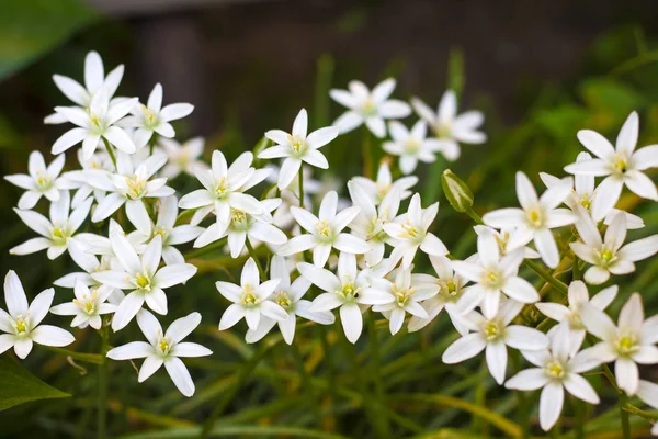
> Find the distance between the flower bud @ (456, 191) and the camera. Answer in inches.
16 in
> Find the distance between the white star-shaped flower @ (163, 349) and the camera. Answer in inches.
16 in
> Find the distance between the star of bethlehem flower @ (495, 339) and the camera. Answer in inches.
16 in
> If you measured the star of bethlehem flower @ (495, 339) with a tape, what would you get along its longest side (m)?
0.04 m
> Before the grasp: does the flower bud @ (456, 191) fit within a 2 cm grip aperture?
yes
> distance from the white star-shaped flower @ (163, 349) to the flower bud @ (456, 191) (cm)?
12 cm
